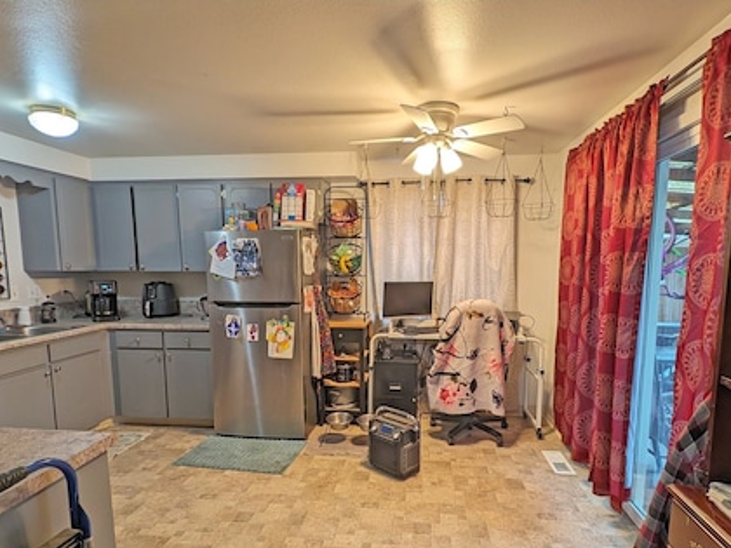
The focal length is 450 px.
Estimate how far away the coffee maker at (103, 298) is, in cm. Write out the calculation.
Endpoints: (103, 280), (103, 320)
Physical span: about 36.6 cm
Span in the image = 320 - 280 = 40 px
Distance from the camera = focal length * physical span / span in the image = 450 * 36.6 / 40 = 411.8 cm
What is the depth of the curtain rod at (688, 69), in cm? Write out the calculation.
Endpoints: (665, 87), (706, 57)
Physical span: about 21.5 cm
Span in the image = sqrt((706 - 665)^2 + (87 - 57)^2) = 51 px
Distance from the camera = focal length * physical span / span in the image = 450 * 21.5 / 51 = 189.7 cm
